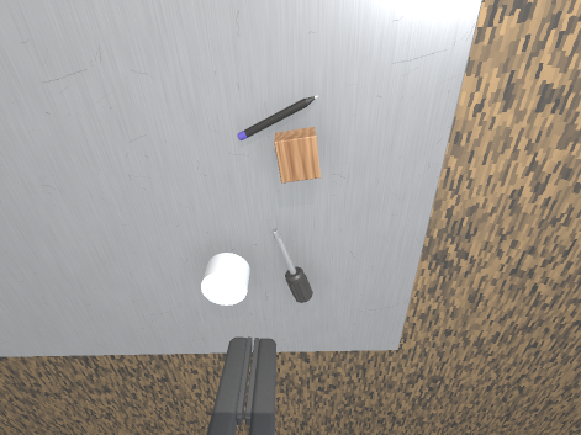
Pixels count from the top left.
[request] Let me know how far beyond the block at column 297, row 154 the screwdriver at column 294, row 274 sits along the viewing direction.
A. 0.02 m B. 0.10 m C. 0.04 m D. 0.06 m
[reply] B.
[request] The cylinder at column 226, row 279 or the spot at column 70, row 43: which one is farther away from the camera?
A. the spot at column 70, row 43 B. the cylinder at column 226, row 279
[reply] B.
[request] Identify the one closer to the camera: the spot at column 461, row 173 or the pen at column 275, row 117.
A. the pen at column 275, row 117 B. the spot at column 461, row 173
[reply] A.
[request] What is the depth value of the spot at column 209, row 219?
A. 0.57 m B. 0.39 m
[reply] B.
